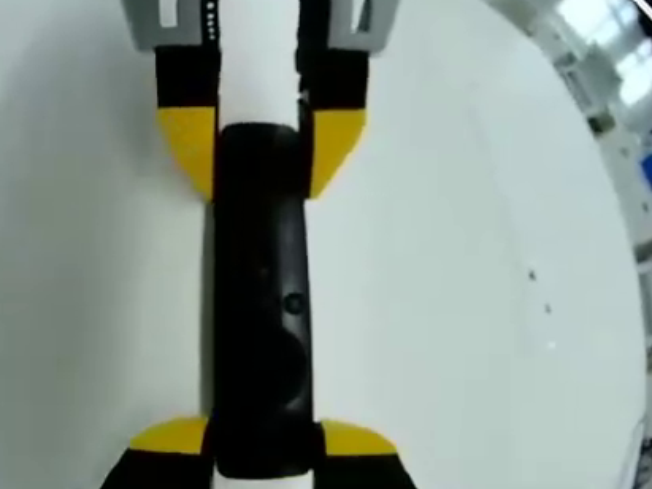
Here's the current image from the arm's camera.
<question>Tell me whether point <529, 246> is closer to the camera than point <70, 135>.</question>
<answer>no</answer>
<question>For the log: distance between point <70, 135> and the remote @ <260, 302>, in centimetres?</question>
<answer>12.8 centimeters</answer>
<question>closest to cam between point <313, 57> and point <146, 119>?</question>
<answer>point <313, 57></answer>
